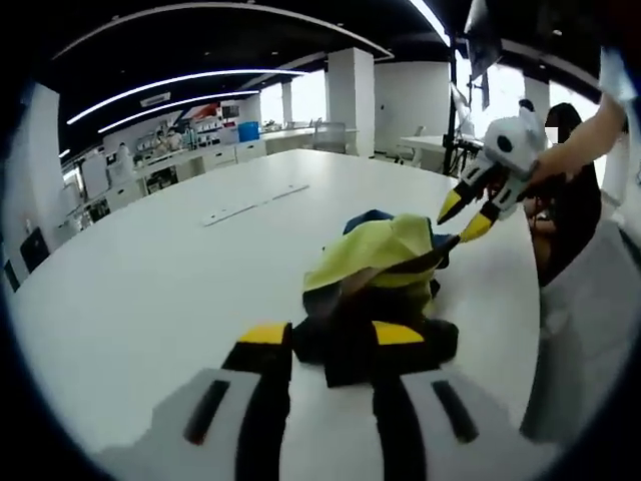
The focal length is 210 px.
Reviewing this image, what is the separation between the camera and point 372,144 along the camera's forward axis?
4584 millimetres

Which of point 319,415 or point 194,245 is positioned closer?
point 319,415

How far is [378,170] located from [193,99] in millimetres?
7304

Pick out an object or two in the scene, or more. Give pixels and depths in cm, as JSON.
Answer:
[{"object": "white counter", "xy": [151, 281], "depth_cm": 24.5}]

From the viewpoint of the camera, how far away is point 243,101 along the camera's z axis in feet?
20.036

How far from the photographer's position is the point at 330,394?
0.137 m

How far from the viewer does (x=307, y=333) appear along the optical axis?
6.75 inches

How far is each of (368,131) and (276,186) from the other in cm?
446.3

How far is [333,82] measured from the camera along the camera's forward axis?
3.808 meters

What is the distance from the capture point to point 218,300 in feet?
0.745

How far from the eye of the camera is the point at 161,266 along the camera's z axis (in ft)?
0.911

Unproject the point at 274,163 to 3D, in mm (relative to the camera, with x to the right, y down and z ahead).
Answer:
(-237, -315, 881)

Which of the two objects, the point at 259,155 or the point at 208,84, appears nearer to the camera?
the point at 259,155

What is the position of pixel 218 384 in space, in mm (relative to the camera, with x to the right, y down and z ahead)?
(-40, 55, 55)

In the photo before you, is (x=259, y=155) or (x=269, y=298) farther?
(x=259, y=155)

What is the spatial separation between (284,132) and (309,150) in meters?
2.625

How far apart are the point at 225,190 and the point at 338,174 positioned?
14.22 inches

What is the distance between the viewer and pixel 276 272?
27.3 cm
